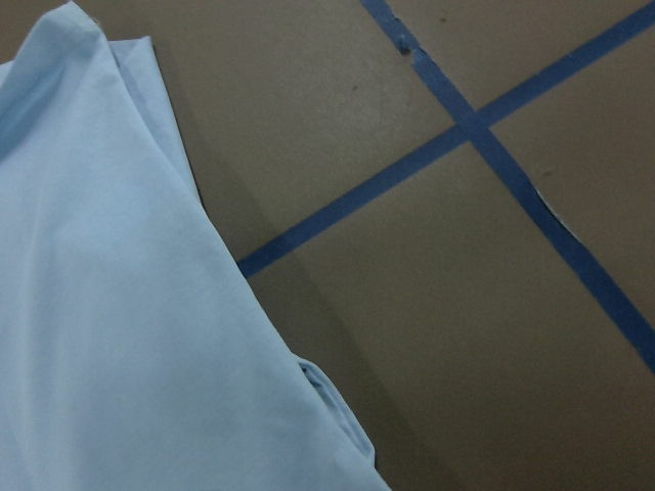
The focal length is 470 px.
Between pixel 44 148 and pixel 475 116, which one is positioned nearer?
pixel 475 116

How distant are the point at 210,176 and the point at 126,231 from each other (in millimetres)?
49

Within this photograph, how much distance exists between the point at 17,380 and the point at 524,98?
275 millimetres

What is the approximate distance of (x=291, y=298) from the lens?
215 mm

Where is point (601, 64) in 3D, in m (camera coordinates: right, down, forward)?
(0.121, -0.079, 0.209)

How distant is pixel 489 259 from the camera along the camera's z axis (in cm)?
19.8

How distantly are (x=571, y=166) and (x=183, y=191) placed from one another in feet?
0.58

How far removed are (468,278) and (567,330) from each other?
0.04m

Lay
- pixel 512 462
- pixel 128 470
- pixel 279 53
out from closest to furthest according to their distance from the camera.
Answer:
pixel 512 462 < pixel 128 470 < pixel 279 53

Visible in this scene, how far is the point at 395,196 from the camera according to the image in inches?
8.50

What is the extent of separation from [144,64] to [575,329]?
0.26 m

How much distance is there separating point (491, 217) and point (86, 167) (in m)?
0.20

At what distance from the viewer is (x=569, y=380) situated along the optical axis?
0.590ft

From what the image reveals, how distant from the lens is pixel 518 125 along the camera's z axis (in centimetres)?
21.1

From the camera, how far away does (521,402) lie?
0.596 ft

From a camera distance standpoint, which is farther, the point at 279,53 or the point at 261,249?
the point at 279,53

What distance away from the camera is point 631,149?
19.6 cm

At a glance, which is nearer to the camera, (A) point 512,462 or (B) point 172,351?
(A) point 512,462

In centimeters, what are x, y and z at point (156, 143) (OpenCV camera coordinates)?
(-9.0, -5.2, 24.6)

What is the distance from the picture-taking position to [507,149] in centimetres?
20.9

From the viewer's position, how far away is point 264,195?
23.3 cm

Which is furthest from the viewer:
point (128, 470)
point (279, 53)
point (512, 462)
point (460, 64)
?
point (279, 53)

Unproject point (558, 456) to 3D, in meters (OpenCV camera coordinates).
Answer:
(0.085, 0.079, 0.174)
